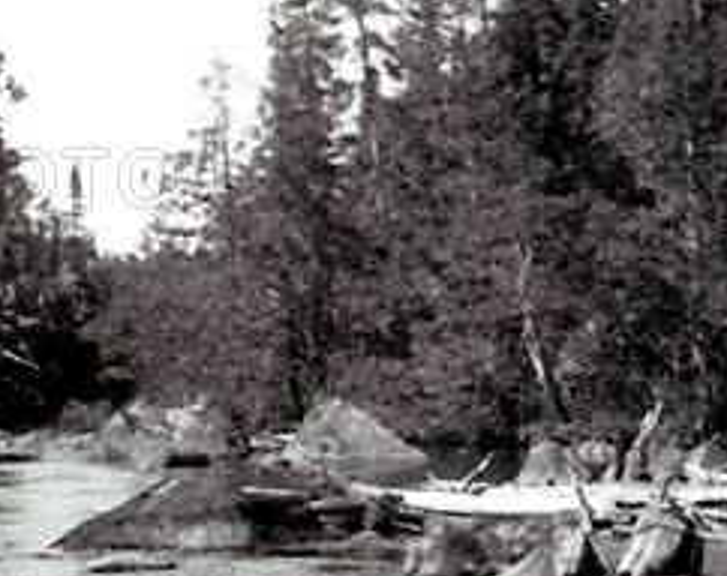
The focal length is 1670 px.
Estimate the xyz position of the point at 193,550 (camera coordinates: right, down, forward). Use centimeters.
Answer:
(-194, 301, 1891)

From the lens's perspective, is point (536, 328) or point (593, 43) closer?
point (536, 328)

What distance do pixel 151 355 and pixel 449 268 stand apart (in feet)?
39.3

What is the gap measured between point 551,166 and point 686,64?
11.2ft

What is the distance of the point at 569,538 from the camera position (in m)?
16.5

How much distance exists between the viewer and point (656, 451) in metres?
29.8

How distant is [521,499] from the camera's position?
20103 mm

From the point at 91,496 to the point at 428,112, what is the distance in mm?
13920

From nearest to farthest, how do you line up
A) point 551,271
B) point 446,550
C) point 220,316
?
1. point 446,550
2. point 551,271
3. point 220,316

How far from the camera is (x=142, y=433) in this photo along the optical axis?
4351 cm

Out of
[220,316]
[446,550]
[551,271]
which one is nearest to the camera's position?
[446,550]

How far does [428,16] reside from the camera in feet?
143

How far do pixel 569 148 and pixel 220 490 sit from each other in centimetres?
1756

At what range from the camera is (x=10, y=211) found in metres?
16.8

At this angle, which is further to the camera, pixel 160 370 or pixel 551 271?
pixel 160 370

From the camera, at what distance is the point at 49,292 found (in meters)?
17.1

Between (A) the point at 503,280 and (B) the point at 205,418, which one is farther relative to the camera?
(B) the point at 205,418

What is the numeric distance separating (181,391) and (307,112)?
7798 millimetres

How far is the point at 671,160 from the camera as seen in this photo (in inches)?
1307

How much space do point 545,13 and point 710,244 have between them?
13.5 metres

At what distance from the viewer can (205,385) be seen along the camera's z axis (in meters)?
41.1

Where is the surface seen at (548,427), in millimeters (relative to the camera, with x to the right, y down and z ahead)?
(3632, 2783, 33603)

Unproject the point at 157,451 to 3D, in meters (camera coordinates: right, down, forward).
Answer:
(-4.81, 3.83, 38.74)
